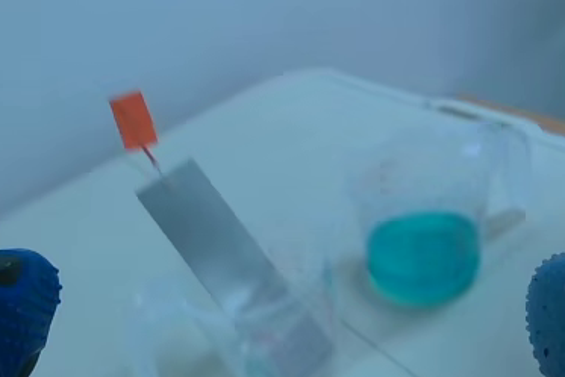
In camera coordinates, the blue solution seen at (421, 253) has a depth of 38.1 cm.
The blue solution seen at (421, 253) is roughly 7.3 cm across.
